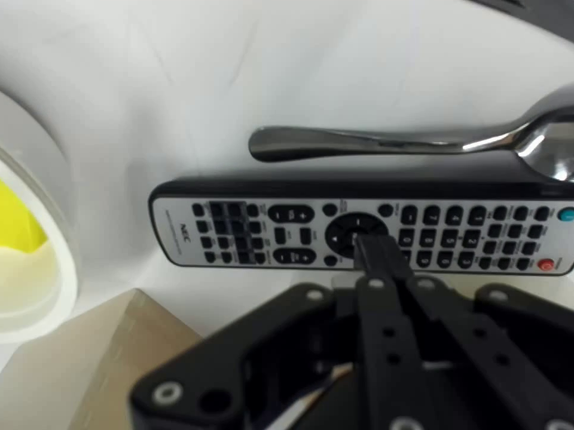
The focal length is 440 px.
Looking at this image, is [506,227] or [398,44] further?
[506,227]

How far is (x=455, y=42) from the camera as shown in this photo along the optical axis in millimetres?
164

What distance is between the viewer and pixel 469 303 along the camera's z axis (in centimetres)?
12.2

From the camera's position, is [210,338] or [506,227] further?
[506,227]

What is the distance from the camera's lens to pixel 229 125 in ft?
0.642

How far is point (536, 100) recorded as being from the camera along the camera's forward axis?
17.5cm

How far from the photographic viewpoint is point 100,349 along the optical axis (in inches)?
9.64

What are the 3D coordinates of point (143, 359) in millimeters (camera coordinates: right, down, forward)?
(-83, 84, 257)

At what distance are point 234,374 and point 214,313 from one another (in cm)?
19.7

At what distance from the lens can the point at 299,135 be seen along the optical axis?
0.626ft

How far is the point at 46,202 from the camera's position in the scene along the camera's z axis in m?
0.158

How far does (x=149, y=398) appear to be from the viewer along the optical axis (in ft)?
0.272

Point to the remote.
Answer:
[296, 233]

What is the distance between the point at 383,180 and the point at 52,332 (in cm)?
24.7

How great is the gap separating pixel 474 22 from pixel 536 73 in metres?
0.033

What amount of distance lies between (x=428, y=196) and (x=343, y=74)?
0.064 metres

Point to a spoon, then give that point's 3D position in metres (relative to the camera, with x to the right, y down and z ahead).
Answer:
(398, 142), at (0.048, -0.031, 0.188)

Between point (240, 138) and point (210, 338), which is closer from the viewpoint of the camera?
point (210, 338)

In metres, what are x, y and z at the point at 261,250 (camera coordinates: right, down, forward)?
(-0.012, 0.017, 0.215)
